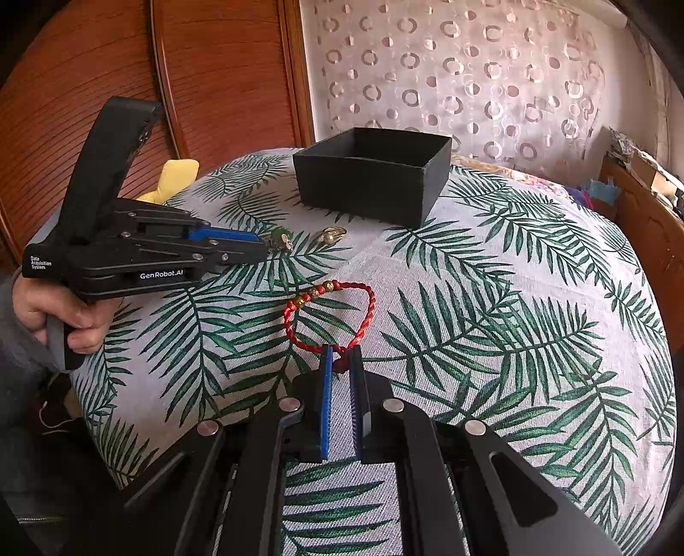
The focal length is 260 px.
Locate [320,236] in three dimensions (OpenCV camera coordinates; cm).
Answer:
(-1.7, -4.4, 22.0)

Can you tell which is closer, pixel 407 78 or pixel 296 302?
pixel 296 302

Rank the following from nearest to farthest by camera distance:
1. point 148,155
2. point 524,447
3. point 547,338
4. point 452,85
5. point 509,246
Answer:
point 524,447 < point 547,338 < point 509,246 < point 148,155 < point 452,85

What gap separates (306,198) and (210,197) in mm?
172

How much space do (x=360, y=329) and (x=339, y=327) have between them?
1.4 centimetres

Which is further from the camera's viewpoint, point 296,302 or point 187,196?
point 187,196

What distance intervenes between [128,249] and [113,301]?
14.5cm

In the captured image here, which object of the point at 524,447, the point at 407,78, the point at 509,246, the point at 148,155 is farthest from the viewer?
the point at 407,78

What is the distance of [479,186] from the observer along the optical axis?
274 mm

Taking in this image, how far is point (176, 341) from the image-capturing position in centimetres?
15.4

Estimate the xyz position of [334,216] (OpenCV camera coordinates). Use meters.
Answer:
(-0.006, -0.068, 0.243)

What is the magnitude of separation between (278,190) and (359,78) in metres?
2.06

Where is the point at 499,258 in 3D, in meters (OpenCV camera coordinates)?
(0.126, -0.024, 0.182)

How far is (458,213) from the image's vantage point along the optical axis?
23.1 centimetres

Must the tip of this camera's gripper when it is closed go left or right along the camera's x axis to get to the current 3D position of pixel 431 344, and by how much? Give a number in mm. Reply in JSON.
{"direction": "right", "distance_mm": 49}

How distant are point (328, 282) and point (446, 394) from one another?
100 mm

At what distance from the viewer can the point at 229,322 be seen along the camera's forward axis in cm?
16.3

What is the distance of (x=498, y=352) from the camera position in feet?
0.42

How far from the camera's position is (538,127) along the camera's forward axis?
1.22m

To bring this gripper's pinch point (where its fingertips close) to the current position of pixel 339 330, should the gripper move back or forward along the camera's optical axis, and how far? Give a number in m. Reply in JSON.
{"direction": "forward", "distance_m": 0.022}

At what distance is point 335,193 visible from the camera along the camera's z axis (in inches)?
9.16

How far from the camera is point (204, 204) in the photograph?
0.31m

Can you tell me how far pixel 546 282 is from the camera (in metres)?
0.16

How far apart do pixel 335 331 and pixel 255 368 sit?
0.05 meters

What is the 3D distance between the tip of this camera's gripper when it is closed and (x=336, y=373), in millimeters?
7

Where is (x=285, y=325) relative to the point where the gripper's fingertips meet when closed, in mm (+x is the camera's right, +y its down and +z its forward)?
(-33, -15, 23)
